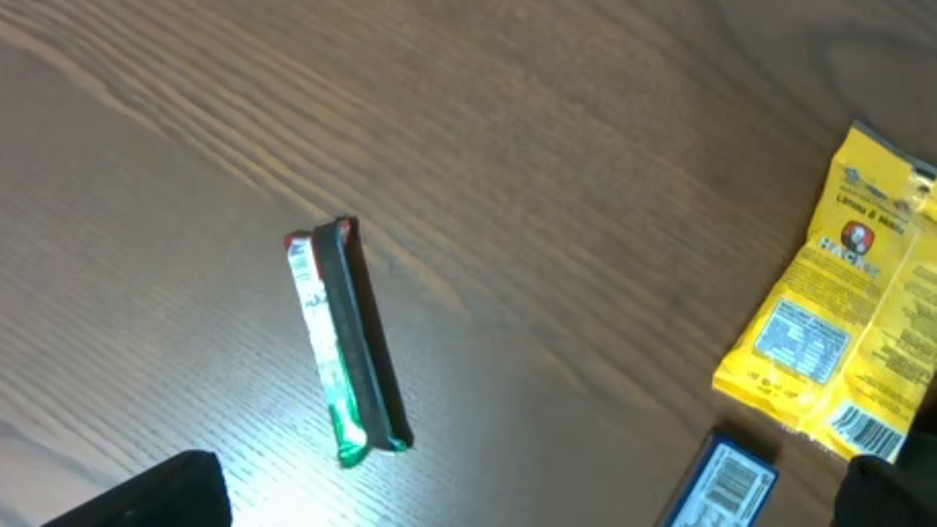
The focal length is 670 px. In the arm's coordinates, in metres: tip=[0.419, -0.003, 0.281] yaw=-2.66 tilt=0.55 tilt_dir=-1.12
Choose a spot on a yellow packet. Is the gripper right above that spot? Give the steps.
Yellow packet: pixel (831, 362)
Going straight down, the gripper lands at: (512, 361)
Gap right in the picture ≈ 0.173 m
Gap up in the picture ≈ 0.003 m
Picture right, in the arm's axes = (cos(yaw), sin(yaw)) = (cos(-2.66), sin(-2.66)) = (-0.886, -0.463)
Picture up, in the arm's axes = (-sin(yaw), cos(yaw)) = (0.463, -0.886)
Move = gap right × picture right + gap up × picture up = 0.173 × (-0.886, -0.463) + 0.003 × (0.463, -0.886) = (-0.152, -0.083) m
Goal = tip + move = (0.419, -0.003) + (-0.152, -0.083) = (0.267, -0.086) m
Length of the move = √((-0.152)² + (-0.083)²) = 0.173 m
Lined up (within 0.02 m)? 0.173 ≥ 0.02, so no
